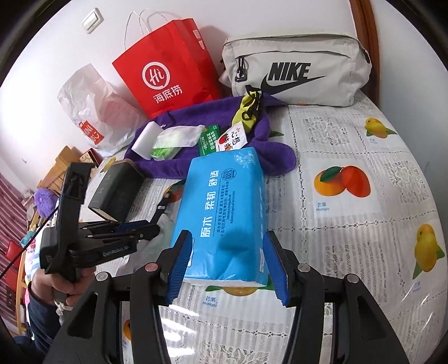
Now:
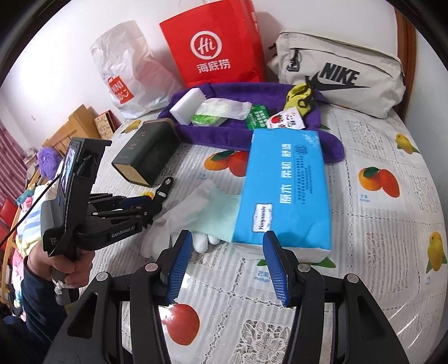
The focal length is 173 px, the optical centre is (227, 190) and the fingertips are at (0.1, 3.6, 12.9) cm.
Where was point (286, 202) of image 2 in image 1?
[205, 236]
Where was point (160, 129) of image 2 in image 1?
[121, 170]
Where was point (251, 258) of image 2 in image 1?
[199, 284]
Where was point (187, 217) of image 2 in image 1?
[148, 251]
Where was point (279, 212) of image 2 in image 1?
[199, 246]
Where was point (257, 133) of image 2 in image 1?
[193, 164]
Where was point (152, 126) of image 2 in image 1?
[115, 168]
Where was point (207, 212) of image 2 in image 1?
[160, 246]
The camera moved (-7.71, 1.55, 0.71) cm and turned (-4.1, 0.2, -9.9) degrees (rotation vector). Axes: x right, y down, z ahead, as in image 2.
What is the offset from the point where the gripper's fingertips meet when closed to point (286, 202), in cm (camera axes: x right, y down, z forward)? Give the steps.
Same point in image 1: (205, 236)
Lens distortion: small
Without the rotation = (205, 236) rotated by (4.1, -0.2, 9.9) degrees = (198, 219)
Shift in x = 198 - 286 = -88 px
Pixels from centre = 198 - 227 = -29 px
Depth = (focal length * move right - pixels from centre * move ahead) / shift = (173 * (-7.71) - (-29) * 0.71) / (-88) = (-1333.83 - (-20.59)) / (-88) = -1313.24 / (-88) = 14.9 cm
Right of the camera: about 5.3 cm
Down from the camera: about 1.1 cm
From the fingertips = (right, down, depth) - fingertips = (5.3, 1.1, 14.9) - (0.1, 3.6, 12.9) = (5.2, -2.5, 2.0) cm
Between the fingers? no
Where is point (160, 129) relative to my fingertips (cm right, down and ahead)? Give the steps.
Same point in image 1: (121, 170)
Lens distortion: too large to triangulate
Depth: about 27.7 cm
Right of the camera: about -12.0 cm
Down from the camera: about -11.0 cm
From the fingertips = (right, down, depth) - fingertips = (-12.0, -11.0, 27.7) - (0.1, 3.6, 12.9) = (-12.1, -14.6, 14.8) cm
Between the fingers? no
